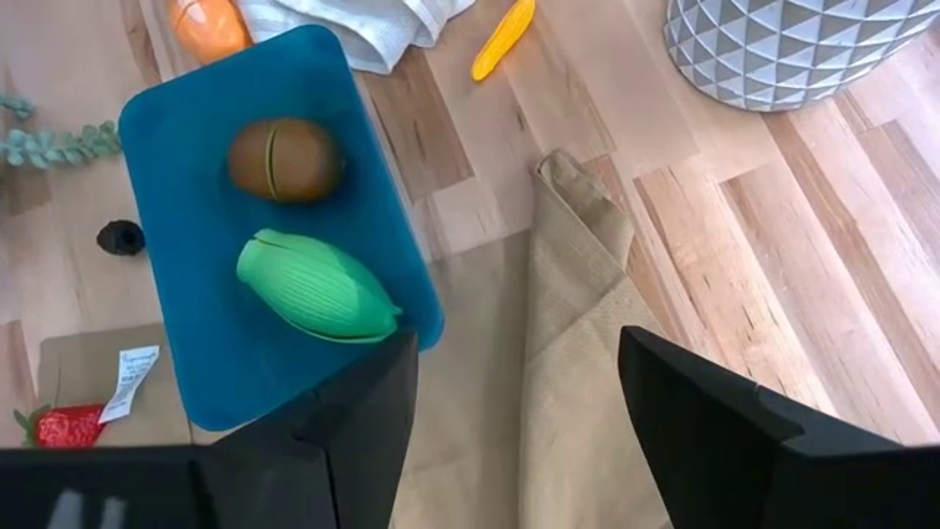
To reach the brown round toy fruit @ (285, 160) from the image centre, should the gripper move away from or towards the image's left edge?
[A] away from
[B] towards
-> [B] towards
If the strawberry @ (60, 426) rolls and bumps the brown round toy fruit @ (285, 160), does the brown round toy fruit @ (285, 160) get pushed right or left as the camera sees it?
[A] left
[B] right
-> [B] right
